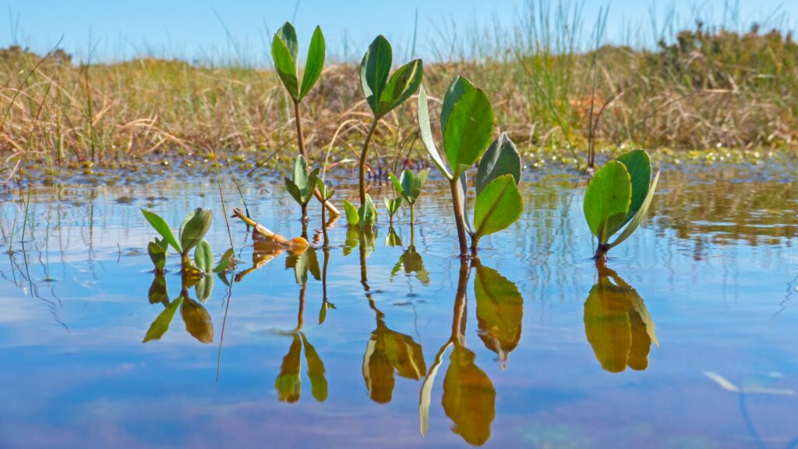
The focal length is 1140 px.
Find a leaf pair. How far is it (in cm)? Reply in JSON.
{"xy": [619, 196], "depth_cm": 63.9}
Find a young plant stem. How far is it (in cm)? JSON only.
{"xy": [363, 160], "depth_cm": 80.0}
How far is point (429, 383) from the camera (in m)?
0.461
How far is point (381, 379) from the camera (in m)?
0.465
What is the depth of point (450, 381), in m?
0.463
